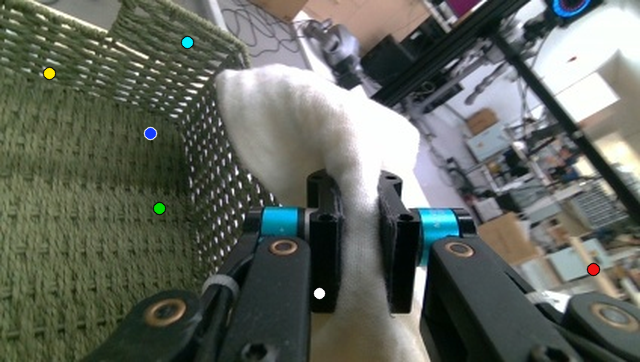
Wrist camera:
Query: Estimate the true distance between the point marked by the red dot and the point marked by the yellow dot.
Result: 165.0 inches.
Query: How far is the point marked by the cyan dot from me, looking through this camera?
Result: 10.9 inches.
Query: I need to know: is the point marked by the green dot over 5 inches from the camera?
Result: Yes.
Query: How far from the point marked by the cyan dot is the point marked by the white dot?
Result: 10.6 inches.
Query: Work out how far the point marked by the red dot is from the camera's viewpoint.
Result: 124.3 inches.
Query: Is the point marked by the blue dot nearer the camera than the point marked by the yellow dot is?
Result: No.
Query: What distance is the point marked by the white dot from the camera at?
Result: 3.3 inches.
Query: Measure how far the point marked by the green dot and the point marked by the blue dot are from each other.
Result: 3.1 inches.
